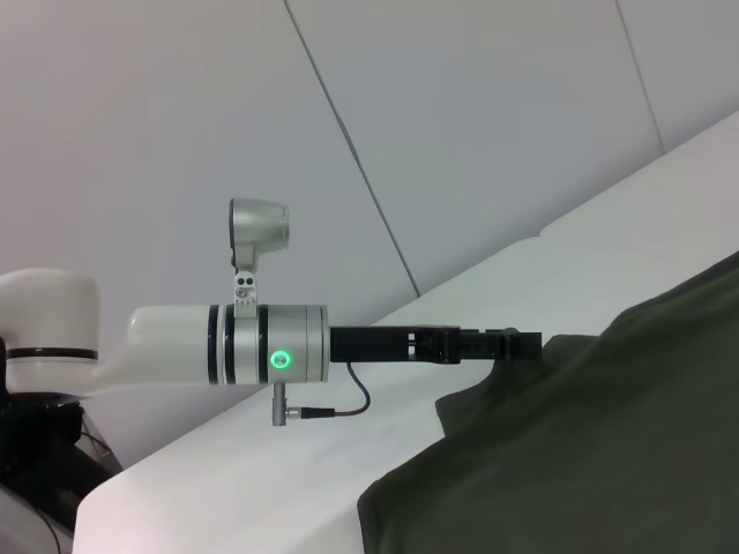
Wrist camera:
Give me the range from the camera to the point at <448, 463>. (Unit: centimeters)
Approx. 49 centimeters.
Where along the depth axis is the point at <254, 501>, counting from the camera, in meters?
Approx. 0.58 meters.
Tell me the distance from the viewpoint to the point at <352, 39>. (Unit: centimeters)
Approx. 77 centimeters.
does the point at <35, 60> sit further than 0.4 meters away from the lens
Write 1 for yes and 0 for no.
1
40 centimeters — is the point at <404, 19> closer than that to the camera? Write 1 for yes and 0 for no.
0
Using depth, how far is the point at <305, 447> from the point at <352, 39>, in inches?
Approx. 17 inches.
